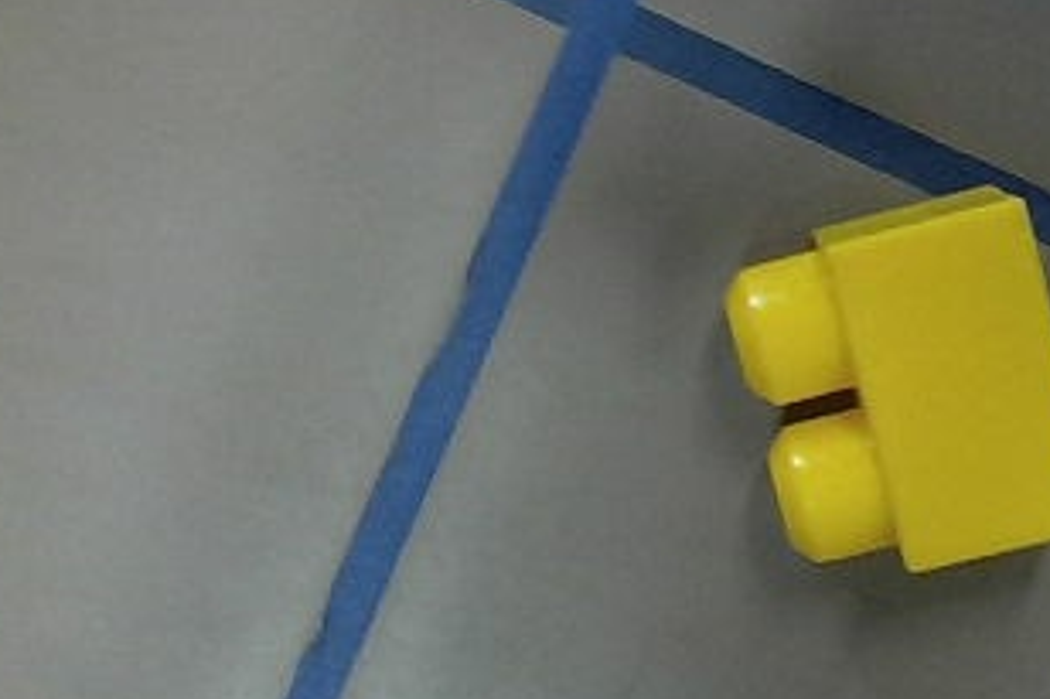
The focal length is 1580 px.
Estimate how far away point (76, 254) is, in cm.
31.1
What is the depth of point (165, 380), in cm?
31.4
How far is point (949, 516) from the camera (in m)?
0.288
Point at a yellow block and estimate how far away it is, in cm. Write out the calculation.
Position in the image: (922, 315)
Opposite edges: (866, 220), (952, 560)
Size in the image = √((952 − 866)² + (560 − 220)²) = 351 px
Real size ≈ 6.4 cm
Depth = focal length × real size ÷ size in the image = 1580 × 6.4 ÷ 351 = 28.8 cm
